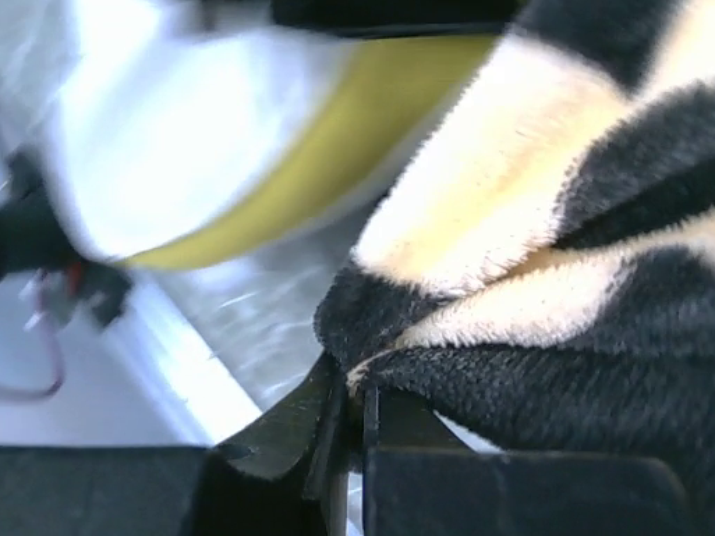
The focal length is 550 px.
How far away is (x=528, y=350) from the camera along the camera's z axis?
0.341 feet

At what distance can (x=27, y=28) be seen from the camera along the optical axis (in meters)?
0.514

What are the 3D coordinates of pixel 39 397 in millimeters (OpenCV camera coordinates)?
(-356, 146, 623)

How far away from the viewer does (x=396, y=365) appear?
0.108m

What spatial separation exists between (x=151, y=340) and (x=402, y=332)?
40.6cm

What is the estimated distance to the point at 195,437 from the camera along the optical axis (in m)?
0.454

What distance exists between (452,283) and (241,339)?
0.312 metres

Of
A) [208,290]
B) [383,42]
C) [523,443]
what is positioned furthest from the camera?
[208,290]

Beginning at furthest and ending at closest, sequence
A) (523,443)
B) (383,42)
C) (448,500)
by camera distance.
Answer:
(383,42) → (523,443) → (448,500)

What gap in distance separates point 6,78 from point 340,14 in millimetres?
554

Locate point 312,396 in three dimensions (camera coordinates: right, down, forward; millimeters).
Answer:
(-8, 23, 99)

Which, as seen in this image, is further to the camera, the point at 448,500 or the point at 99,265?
the point at 99,265

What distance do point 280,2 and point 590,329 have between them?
0.331 ft

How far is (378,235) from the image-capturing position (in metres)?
0.114

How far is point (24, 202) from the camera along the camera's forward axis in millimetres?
490

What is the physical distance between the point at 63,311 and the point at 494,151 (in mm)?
550

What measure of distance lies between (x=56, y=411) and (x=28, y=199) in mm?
245

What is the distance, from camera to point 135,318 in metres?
0.478

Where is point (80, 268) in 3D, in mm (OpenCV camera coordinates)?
(-253, 0, 510)

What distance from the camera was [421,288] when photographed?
11.1 centimetres

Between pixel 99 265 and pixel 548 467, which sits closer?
pixel 548 467

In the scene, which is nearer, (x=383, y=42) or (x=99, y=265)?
(x=383, y=42)

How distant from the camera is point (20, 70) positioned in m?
0.533
